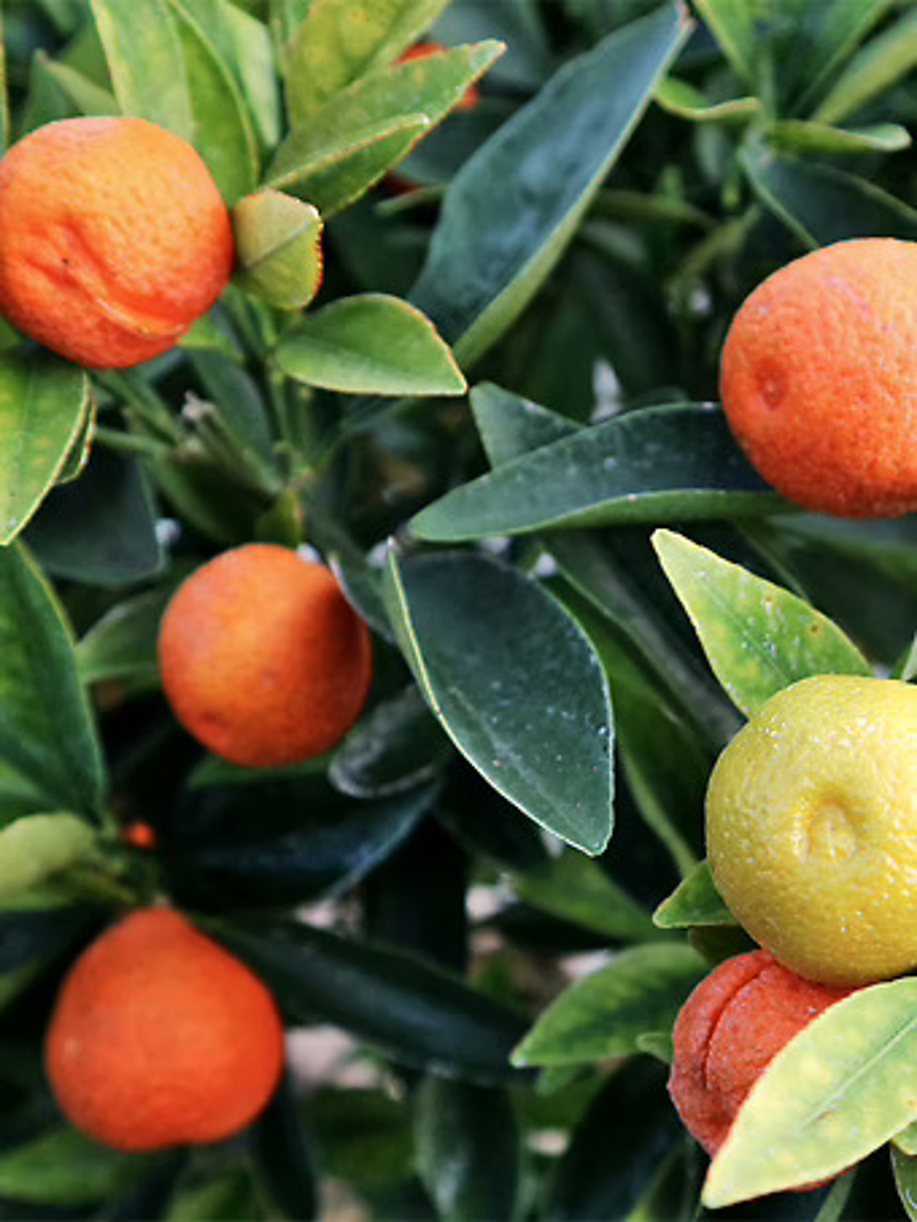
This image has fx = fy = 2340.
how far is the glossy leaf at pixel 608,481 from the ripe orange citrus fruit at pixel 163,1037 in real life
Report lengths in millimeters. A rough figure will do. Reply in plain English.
About 123 mm apart.

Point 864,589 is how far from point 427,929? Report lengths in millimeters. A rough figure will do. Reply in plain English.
Just about 109 mm.

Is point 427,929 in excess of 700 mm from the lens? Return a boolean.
False

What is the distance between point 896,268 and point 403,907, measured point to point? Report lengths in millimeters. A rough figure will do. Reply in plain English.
Close to 188 mm.

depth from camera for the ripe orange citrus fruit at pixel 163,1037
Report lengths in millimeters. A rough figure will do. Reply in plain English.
About 400 mm from the camera.

